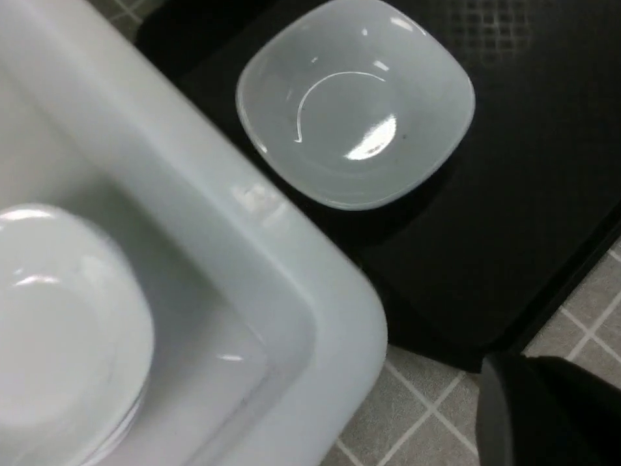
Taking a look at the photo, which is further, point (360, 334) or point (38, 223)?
point (38, 223)

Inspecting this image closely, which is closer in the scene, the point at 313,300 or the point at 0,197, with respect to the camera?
the point at 313,300

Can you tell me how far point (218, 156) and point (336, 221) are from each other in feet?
0.474

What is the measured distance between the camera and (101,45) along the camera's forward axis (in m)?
0.222

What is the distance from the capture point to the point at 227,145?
21.4cm

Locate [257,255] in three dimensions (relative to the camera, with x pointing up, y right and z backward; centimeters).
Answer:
(-0.8, -1.9, -21.1)

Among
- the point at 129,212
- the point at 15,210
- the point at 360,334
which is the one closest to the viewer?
the point at 360,334

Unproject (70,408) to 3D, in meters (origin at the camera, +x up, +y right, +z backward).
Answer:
(-0.090, -0.122, -0.299)

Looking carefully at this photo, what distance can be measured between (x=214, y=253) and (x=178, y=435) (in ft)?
0.359

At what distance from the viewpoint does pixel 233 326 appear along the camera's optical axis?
12.95 inches

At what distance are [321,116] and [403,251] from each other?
0.098 metres

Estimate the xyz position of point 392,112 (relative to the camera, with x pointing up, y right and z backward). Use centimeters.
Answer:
(7.5, 5.1, -36.8)

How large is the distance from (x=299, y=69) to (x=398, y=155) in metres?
0.085

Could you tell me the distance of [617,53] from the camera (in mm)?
384

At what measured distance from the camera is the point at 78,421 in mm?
293

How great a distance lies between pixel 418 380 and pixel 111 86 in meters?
0.217

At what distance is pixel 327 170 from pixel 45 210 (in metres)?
0.157

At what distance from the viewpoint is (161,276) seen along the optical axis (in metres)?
0.336

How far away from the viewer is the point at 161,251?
1.116 feet

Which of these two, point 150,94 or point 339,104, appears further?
point 339,104

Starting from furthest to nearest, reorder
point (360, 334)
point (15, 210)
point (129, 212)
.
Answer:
point (129, 212), point (15, 210), point (360, 334)

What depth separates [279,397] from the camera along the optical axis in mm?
191

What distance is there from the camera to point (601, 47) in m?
0.385
